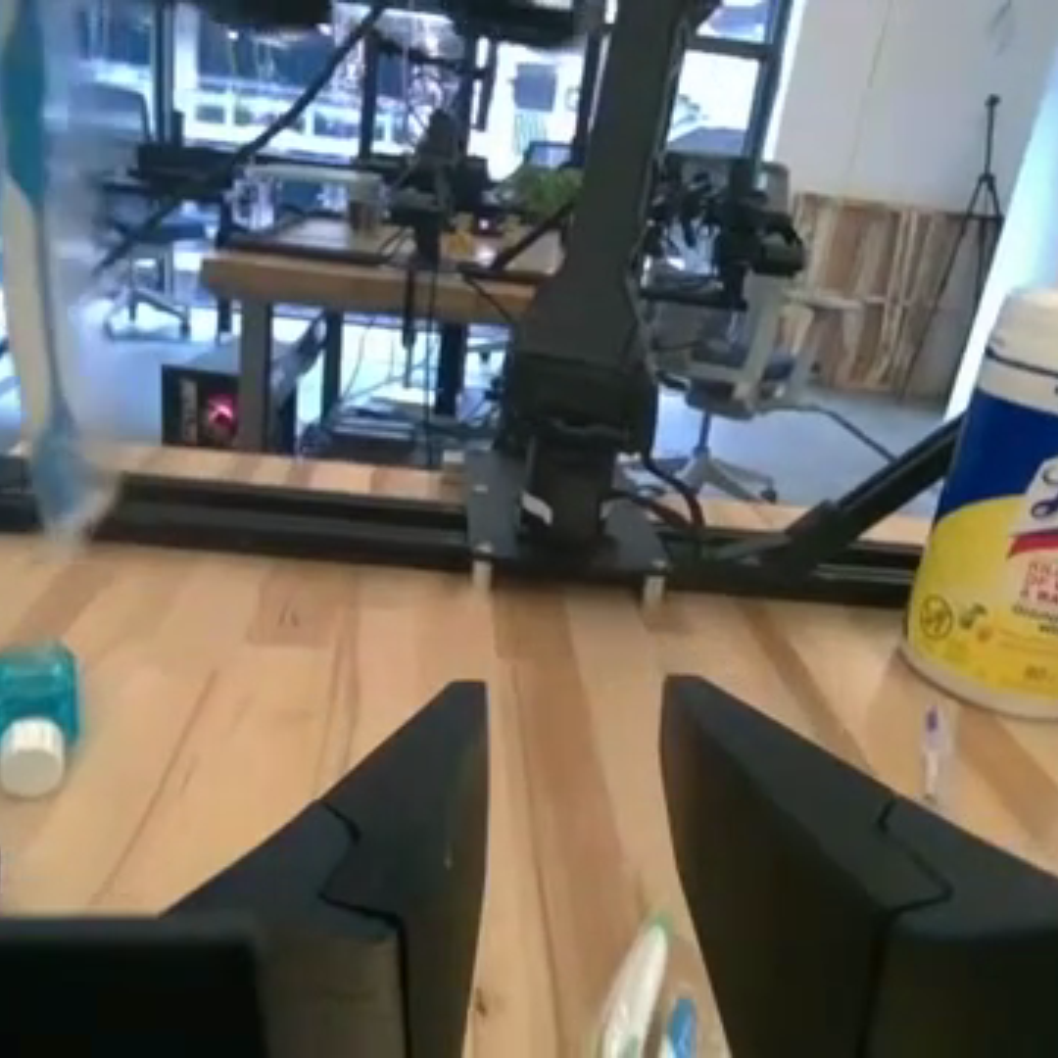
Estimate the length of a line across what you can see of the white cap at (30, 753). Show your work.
Physical size ≈ 3.0 cm
Edge pixels: (30, 718), (30, 797)
Apparent size = 797 - 718 = 79 px
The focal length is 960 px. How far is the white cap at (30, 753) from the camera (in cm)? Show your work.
Depth = focal length × physical size / apparent size = 960 × 3.0 / 79 = 36.5 cm
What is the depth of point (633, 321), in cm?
54.7
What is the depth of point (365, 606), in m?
0.54
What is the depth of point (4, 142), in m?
0.19
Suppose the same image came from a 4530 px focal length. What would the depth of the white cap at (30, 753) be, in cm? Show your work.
Depth = focal length × physical size / apparent size = 4530 × 3.0 / 79 = 172.0 cm
